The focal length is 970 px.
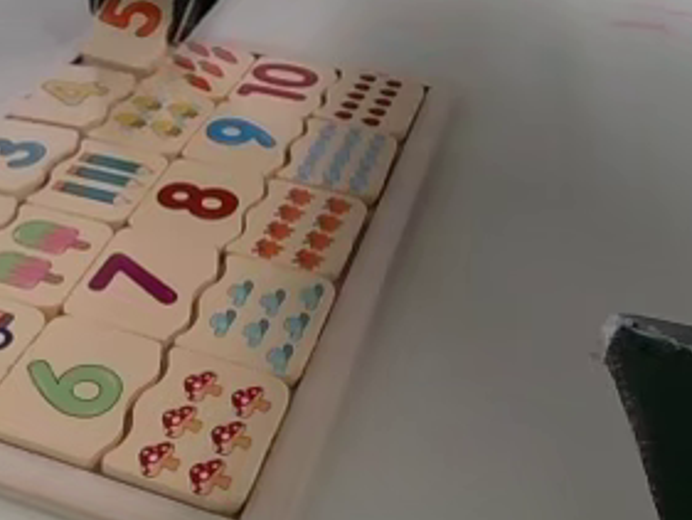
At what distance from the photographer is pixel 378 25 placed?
0.377 metres

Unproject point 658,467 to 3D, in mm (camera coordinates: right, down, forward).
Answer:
(30, 20, 98)

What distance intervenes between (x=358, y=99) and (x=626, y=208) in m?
0.087

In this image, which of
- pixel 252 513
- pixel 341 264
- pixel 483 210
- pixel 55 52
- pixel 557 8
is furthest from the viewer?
pixel 557 8

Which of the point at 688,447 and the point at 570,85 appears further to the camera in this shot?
the point at 570,85

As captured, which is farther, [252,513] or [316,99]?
[316,99]

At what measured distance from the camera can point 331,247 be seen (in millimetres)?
248

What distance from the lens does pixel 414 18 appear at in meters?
0.386

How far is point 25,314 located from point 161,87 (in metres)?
0.119

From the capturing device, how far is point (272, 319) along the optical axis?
8.76 inches

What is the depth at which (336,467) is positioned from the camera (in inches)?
7.61

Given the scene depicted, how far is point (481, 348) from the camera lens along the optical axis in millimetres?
229

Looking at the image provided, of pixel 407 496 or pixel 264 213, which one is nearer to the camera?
pixel 407 496

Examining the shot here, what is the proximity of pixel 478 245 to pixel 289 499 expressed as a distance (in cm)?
10.3

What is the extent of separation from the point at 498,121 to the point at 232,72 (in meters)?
0.088

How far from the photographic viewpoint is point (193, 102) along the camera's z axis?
30.1 cm

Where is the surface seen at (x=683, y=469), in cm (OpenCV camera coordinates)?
(3.1, 1.9, 9.5)

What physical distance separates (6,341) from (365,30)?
216 millimetres

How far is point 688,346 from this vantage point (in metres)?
0.095

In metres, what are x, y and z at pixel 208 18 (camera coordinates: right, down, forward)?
(-0.053, -0.093, 0.368)

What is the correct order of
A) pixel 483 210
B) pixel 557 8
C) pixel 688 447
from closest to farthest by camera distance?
pixel 688 447
pixel 483 210
pixel 557 8

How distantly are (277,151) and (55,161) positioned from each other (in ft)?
0.210

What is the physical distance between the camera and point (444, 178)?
0.290 m
